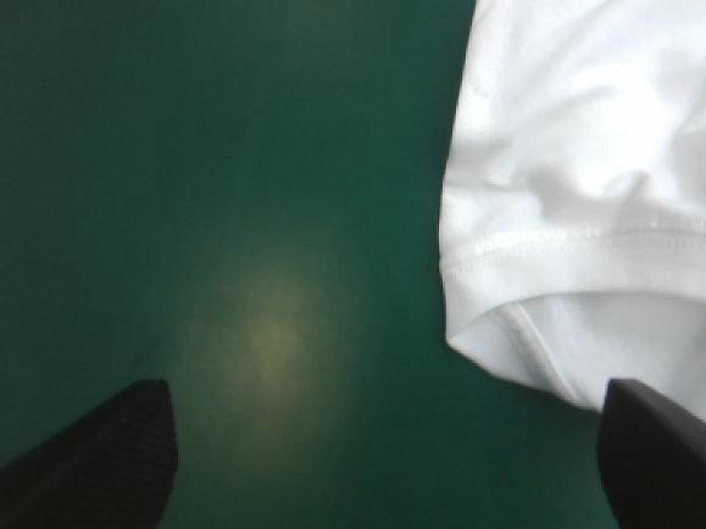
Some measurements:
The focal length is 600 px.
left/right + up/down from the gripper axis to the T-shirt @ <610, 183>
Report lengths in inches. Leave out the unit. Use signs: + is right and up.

3.1, 0.9

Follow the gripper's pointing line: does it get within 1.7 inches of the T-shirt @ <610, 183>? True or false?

false

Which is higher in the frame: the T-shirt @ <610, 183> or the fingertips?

the T-shirt @ <610, 183>

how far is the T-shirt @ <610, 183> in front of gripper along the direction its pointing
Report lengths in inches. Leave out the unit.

4.2

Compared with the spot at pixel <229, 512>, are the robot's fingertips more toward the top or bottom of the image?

top

